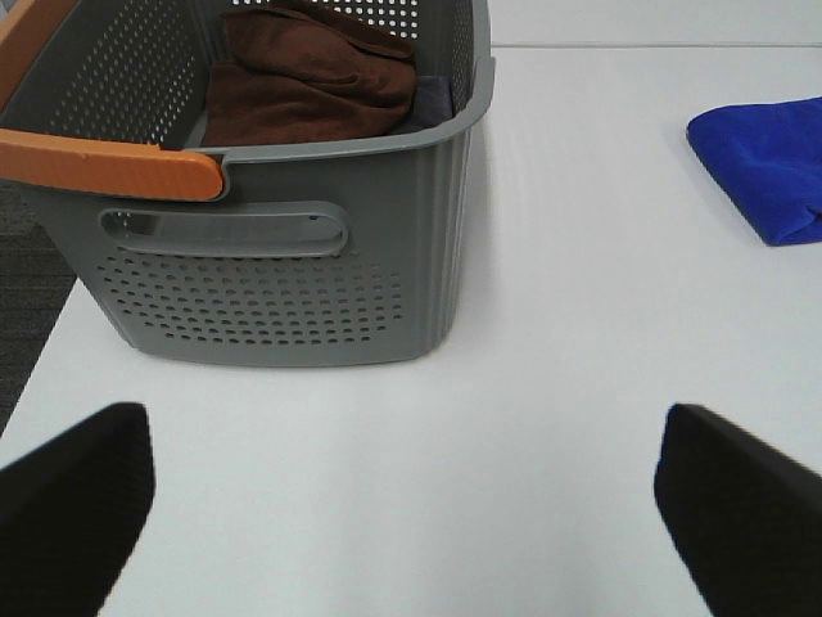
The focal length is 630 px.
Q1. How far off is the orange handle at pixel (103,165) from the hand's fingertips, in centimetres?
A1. 25.4

